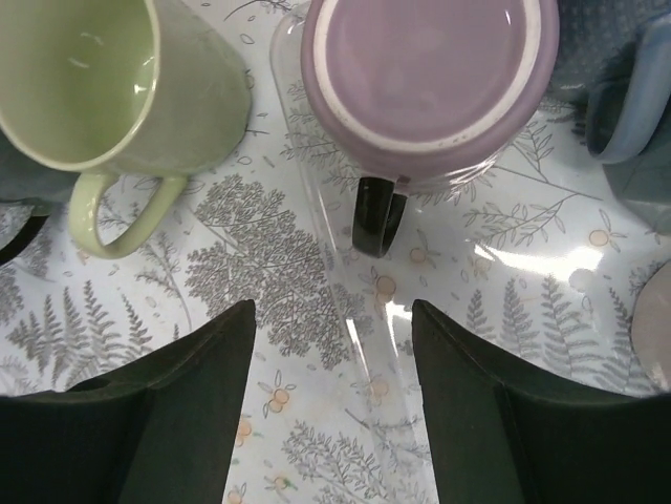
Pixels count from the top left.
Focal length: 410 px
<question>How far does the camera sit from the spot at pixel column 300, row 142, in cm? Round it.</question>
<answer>~23 centimeters.</answer>
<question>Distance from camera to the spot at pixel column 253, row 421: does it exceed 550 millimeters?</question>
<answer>No.</answer>
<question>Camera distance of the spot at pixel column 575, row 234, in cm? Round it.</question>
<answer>~20 centimeters.</answer>
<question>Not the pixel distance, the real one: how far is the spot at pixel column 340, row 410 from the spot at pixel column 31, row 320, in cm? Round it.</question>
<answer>~23 centimeters.</answer>
